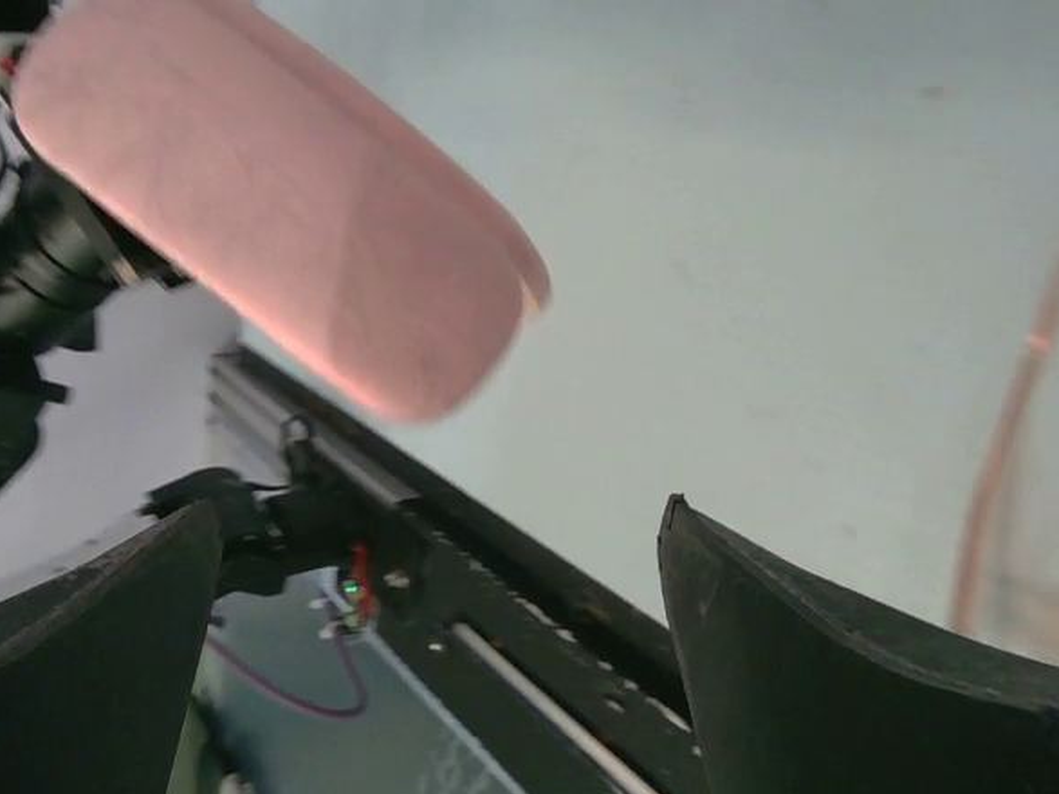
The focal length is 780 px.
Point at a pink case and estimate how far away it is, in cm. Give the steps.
Pixel: (228, 143)
Endpoints: (204, 283), (357, 83)
Size in pixels = sqrt((357 - 204)^2 + (283 - 83)^2) = 252 px
Real size: about 6.9 cm
Distance = focal length * real size / size in pixels = 780 * 6.9 / 252 = 21.4 cm
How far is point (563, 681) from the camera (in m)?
0.448
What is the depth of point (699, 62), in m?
0.336
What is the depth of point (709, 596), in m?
0.119
